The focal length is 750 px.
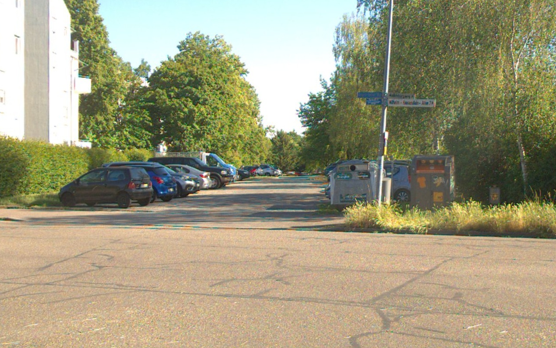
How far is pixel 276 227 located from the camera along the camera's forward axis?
21034 millimetres

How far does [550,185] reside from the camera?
2243 cm

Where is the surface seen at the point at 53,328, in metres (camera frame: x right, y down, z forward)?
(-2.12, 1.39, 7.36)

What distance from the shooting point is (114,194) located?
93.5 feet

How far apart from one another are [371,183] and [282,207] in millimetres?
4319

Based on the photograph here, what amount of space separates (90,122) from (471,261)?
71.2 meters

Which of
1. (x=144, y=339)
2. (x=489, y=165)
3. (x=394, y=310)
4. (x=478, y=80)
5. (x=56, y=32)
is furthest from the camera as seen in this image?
(x=56, y=32)

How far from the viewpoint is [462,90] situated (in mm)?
24914

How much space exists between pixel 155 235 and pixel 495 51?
1151 cm

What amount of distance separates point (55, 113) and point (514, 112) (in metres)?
47.8

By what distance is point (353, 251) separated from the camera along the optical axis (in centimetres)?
1375

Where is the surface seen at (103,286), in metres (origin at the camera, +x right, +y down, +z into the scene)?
(-2.28, 1.41, 10.16)

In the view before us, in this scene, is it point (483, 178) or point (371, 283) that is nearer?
point (371, 283)

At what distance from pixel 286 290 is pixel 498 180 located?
18.7m

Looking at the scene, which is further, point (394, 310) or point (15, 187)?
point (15, 187)

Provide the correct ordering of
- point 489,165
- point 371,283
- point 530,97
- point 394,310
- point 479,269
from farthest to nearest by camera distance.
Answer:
point 489,165 → point 530,97 → point 479,269 → point 371,283 → point 394,310

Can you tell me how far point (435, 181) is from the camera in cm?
2242

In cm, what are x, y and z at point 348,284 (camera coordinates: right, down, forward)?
(94, 139, 986)

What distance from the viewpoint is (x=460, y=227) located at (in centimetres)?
1856

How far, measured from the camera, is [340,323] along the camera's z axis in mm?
7321

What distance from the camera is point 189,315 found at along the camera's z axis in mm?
7998

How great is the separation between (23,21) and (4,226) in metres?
37.5

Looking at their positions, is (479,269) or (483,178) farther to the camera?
(483,178)
